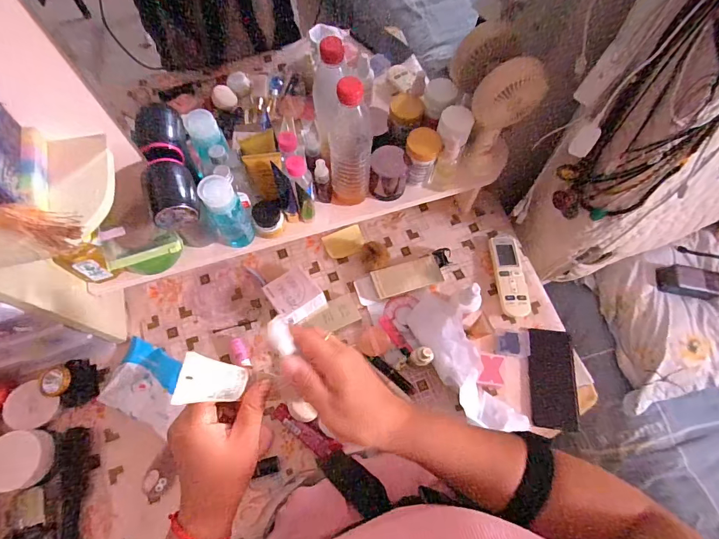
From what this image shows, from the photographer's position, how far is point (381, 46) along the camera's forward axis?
93.8cm

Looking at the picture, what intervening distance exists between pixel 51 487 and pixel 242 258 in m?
0.441

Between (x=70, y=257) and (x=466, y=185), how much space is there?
2.084 feet

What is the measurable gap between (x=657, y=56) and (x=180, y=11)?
84.6 centimetres

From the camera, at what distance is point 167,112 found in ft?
1.749

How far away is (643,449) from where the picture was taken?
85.4cm

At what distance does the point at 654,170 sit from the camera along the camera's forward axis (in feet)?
1.670

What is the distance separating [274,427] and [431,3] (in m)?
1.523

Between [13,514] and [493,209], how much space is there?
927 mm

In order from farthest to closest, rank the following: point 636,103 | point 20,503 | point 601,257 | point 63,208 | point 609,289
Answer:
point 609,289 > point 601,257 > point 20,503 > point 636,103 > point 63,208

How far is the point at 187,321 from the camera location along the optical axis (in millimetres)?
675

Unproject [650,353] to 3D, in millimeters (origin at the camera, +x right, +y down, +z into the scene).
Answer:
(632, 183, 831)

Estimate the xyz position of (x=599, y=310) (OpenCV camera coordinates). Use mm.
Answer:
(578, 99, 923)

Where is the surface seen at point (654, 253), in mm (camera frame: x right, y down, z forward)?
(678, -37, 880)

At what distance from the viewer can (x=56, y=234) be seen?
390 mm

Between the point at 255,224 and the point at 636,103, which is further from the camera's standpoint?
the point at 255,224

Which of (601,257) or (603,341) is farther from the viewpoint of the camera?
(603,341)

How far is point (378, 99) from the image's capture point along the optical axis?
0.873 meters

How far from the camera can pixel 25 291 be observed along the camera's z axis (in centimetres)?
46.0

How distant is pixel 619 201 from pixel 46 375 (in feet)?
2.984

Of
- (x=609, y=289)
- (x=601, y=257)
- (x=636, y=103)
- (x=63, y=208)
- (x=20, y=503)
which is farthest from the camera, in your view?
(x=609, y=289)

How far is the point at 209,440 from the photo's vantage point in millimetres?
296
